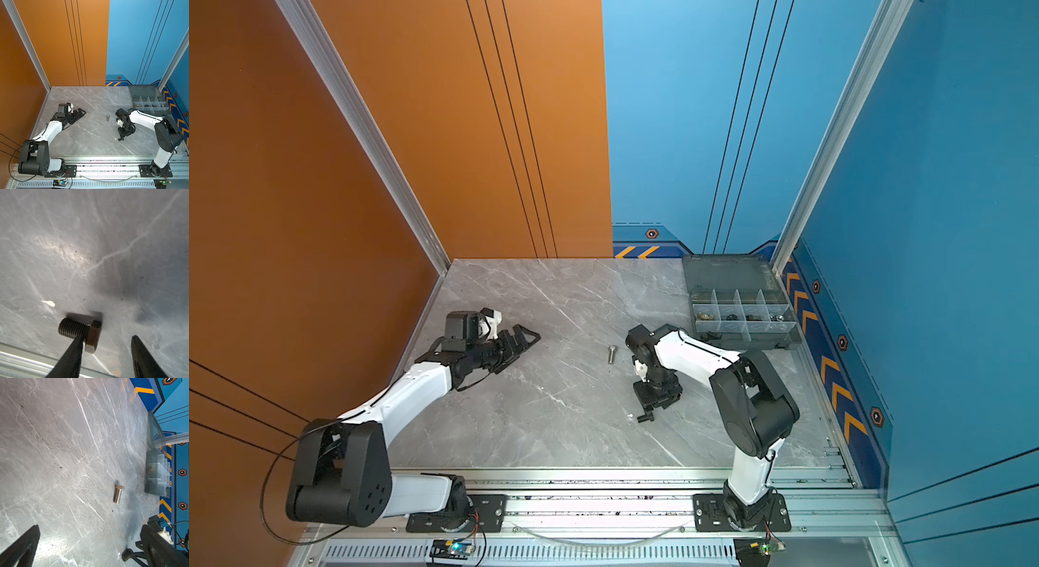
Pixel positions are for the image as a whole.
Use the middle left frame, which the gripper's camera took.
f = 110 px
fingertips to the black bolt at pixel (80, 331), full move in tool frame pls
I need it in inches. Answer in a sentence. That's 0.9 inches left, 0.1 inches up and 0.3 inches forward.
